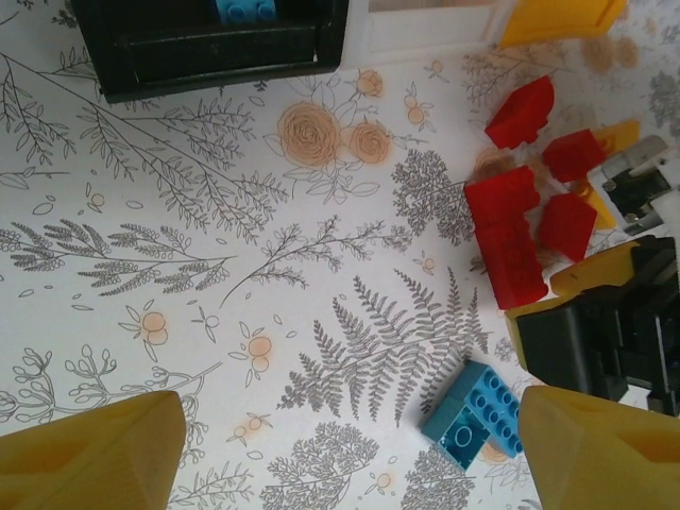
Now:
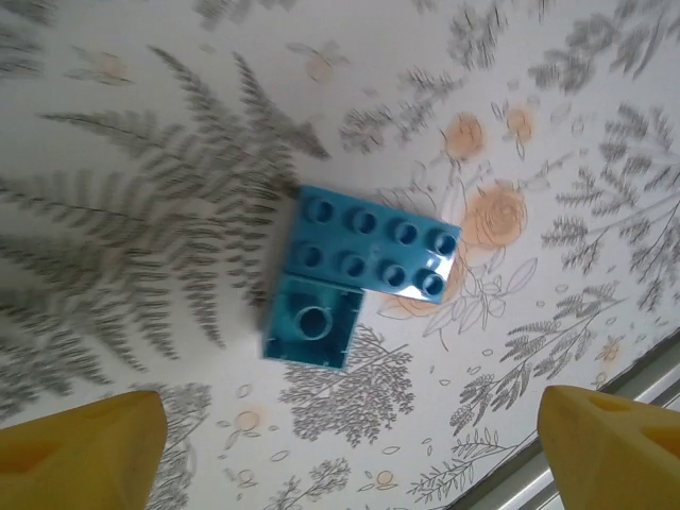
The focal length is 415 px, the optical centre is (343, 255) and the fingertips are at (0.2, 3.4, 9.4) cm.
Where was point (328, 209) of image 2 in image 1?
[495, 382]
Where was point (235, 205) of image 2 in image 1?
[442, 354]
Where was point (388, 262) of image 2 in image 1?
[504, 422]
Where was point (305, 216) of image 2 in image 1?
[484, 380]
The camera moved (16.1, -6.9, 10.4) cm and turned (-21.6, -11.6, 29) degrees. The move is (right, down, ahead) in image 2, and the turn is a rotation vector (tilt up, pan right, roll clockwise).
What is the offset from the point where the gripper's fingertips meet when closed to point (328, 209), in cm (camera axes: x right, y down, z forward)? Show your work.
In image 1: (495, 382)
Lens distortion: small
Corrected for the turn = (495, 382) rotated by (21.6, 11.6, -29) degrees = (603, 112)
Disparity in x = 603 − 328 = 275 px
Pixels from centre = 603 − 343 = 260 px
Depth = (focal length × move right − pixels from centre × move ahead) ÷ disparity = (415 × 16.1 − 260 × 10.4) ÷ 275 = (6681.5 − 2704) ÷ 275 = 3977.5 ÷ 275 = 14.5 cm
Right of the camera = (x − centre x) × depth ÷ focal length = (328 − 343) × 14.5 ÷ 415 = -0.5 cm
Down from the camera = (y − centre y) × depth ÷ focal length = (209 − 255) × 14.5 ÷ 415 = -1.6 cm
Offset = (right, down, depth) − fingertips = (-0.5, -1.6, 14.5) − (0.2, 3.4, 9.4) = (-0.7, -5.0, 5.1) cm
Between the fingers? no
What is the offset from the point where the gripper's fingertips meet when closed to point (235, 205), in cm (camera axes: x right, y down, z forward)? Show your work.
In image 1: (442, 354)
Lens distortion: small
Corrected for the turn = (442, 354) rotated by (21.6, 11.6, -29) degrees = (534, 115)
Disparity in x = 534 − 235 = 299 px
Pixels from centre = 534 − 343 = 191 px
Depth = (focal length × move right − pixels from centre × move ahead) ÷ disparity = (415 × 16.1 − 191 × 10.4) ÷ 299 = (6681.5 − 1986.4) ÷ 299 = 4695.1 ÷ 299 = 15.7 cm
Right of the camera = (x − centre x) × depth ÷ focal length = (235 − 343) × 15.7 ÷ 415 = -4.1 cm
Down from the camera = (y − centre y) × depth ÷ focal length = (205 − 255) × 15.7 ÷ 415 = -1.9 cm
Offset = (right, down, depth) − fingertips = (-4.1, -1.9, 15.7) − (0.2, 3.4, 9.4) = (-4.3, -5.3, 6.3) cm
Between the fingers? no
